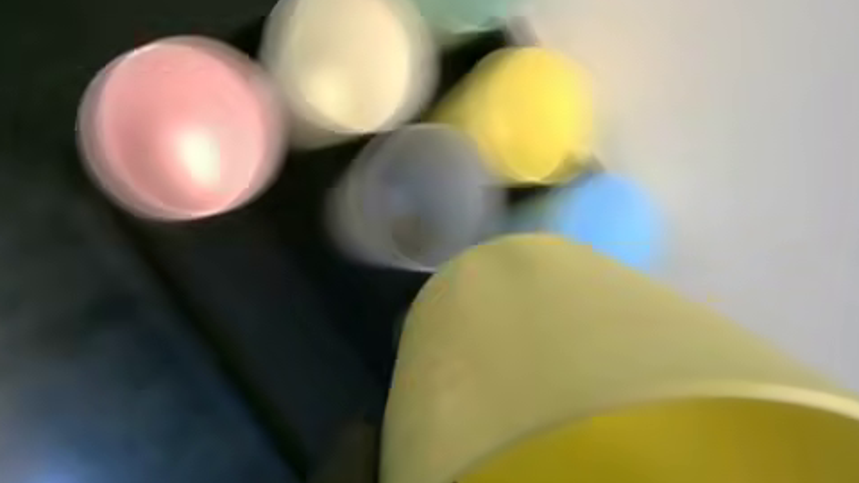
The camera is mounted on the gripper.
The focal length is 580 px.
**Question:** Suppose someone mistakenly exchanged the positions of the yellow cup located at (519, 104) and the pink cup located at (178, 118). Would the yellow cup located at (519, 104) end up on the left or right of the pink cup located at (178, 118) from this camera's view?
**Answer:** Left

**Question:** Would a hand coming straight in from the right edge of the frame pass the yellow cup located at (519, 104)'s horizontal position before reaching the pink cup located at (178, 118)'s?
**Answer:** Yes

